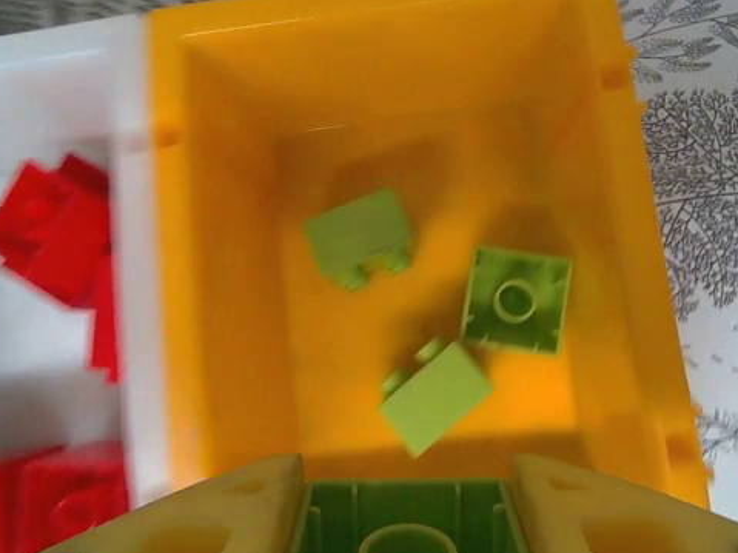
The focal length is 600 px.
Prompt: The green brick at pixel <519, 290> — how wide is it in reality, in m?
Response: 0.031

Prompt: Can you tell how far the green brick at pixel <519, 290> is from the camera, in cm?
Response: 19.3

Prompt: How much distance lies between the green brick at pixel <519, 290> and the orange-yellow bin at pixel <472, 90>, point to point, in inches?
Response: 2.7

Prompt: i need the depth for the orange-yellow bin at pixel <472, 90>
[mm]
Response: 202

